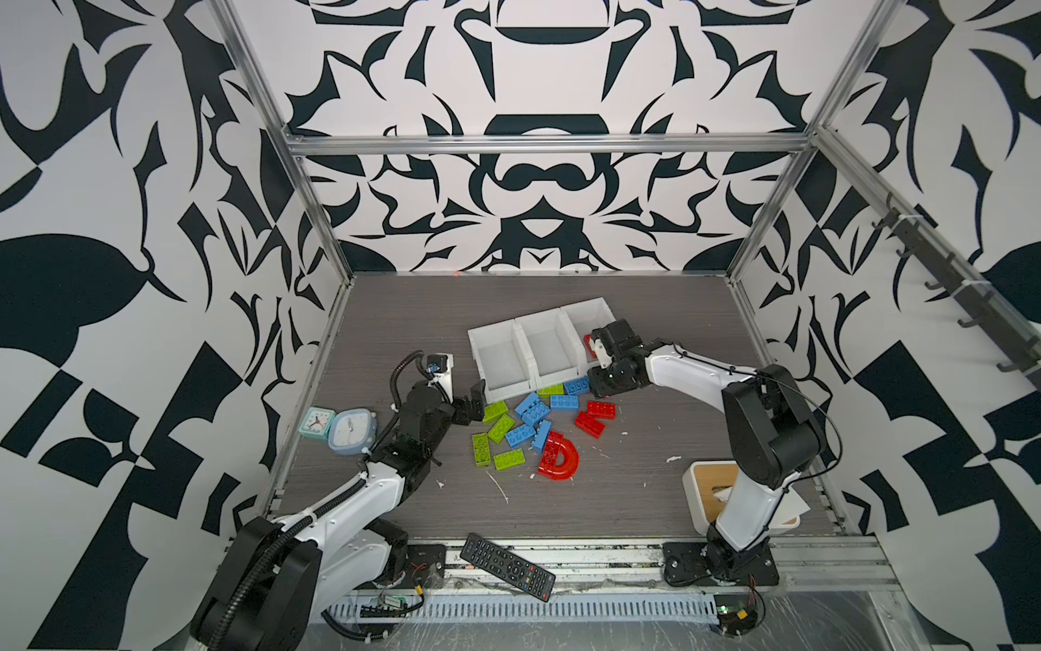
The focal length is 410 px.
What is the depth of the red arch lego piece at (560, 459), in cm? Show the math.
True size ≈ 9.1 cm
Edges: (554, 480), (566, 438)
Size in pixels = sqrt((566 - 554)^2 + (480 - 438)^2) = 44 px
Distance from the camera = focal length * true size / size in pixels = 410 * 9.1 / 44 = 84.8 cm
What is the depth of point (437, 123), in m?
0.93
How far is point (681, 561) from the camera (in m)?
0.76
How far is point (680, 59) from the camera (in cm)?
83.3
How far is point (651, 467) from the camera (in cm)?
88.2
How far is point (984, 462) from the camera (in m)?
0.60
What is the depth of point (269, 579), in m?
0.47
